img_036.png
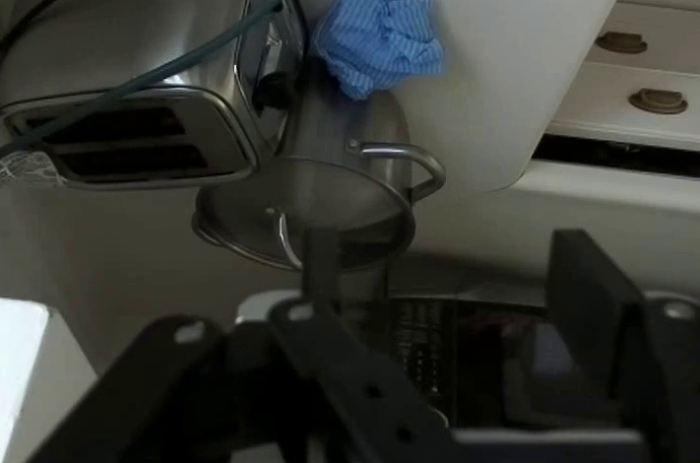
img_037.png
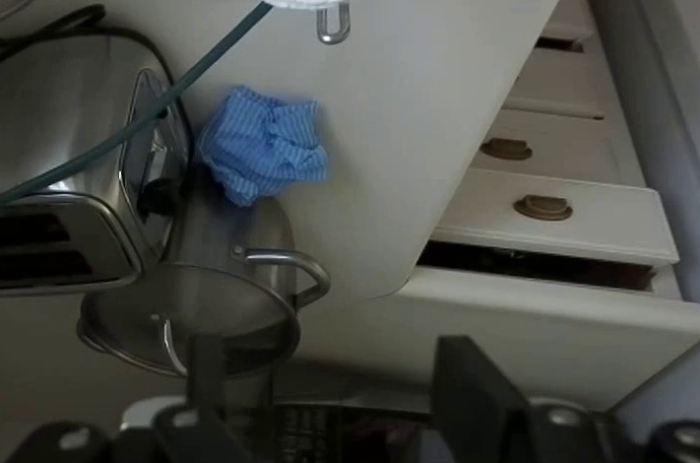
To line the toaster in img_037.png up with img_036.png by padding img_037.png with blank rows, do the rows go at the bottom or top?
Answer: bottom
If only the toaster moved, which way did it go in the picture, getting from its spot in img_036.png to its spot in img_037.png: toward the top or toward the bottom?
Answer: toward the bottom
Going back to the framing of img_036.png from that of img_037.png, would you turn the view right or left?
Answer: left
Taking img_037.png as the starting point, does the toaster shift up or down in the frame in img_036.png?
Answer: up
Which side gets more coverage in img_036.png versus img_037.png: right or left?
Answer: left
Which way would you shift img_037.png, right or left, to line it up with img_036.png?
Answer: right
